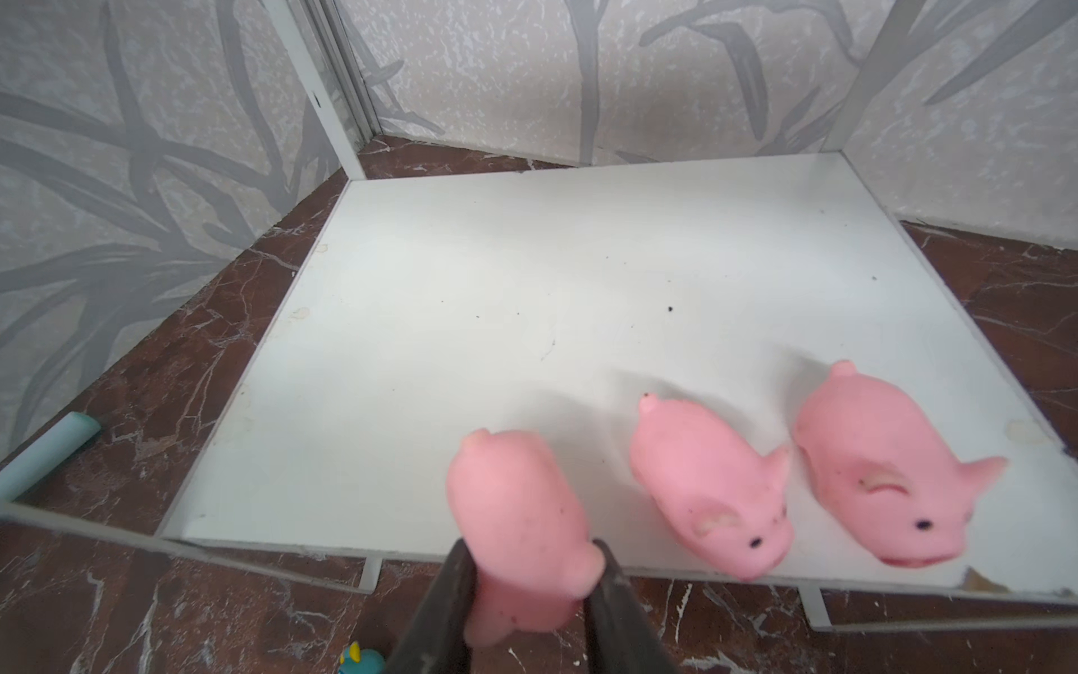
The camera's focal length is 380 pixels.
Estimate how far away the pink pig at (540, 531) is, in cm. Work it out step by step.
Real size ≈ 2.9 cm
Opposite edges: (464, 541), (588, 525)
Size in the image = sqrt((588 - 464)^2 + (541 - 525)^2) = 125 px
Depth = focal length * real size / size in the image = 380 * 2.9 / 125 = 8.8 cm
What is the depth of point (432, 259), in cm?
19.4
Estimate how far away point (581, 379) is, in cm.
14.6
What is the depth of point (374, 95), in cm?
62.7
